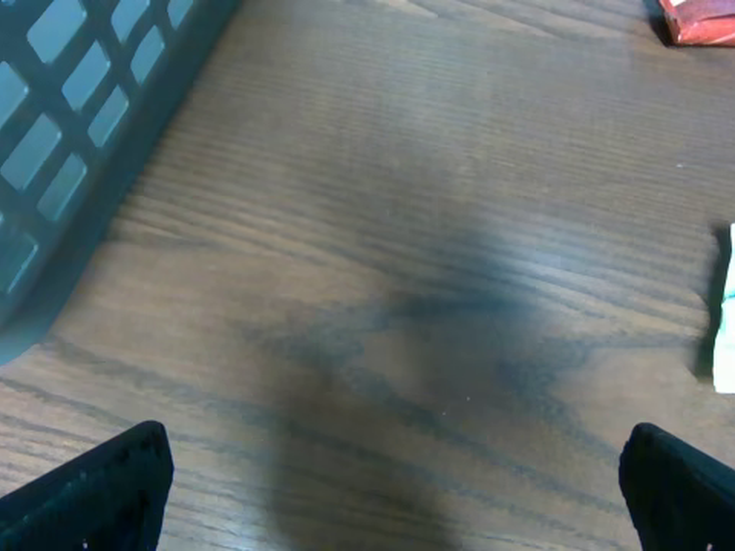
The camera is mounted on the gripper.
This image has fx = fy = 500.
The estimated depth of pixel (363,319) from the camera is 23.0 cm.
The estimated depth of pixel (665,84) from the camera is 28.4 cm.
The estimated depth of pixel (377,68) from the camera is 28.9 cm.
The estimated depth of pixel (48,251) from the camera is 20.5 cm.
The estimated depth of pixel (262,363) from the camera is 22.3 cm.
